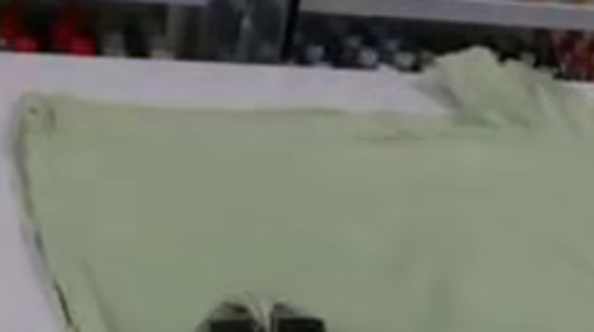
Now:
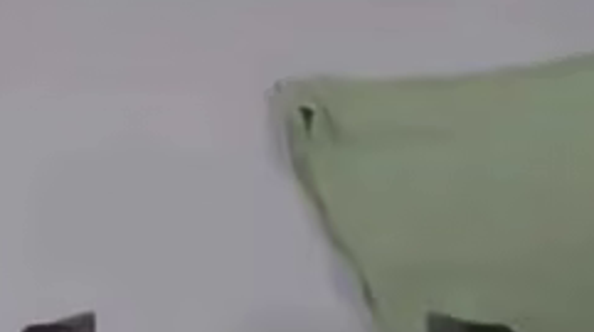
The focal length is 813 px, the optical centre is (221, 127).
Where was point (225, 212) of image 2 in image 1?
out of view
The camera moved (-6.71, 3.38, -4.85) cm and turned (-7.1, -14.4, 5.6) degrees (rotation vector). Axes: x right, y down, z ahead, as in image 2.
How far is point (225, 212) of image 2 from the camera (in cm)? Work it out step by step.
In image 1: out of view, so can't triangulate
Depth ~ 39.3 cm
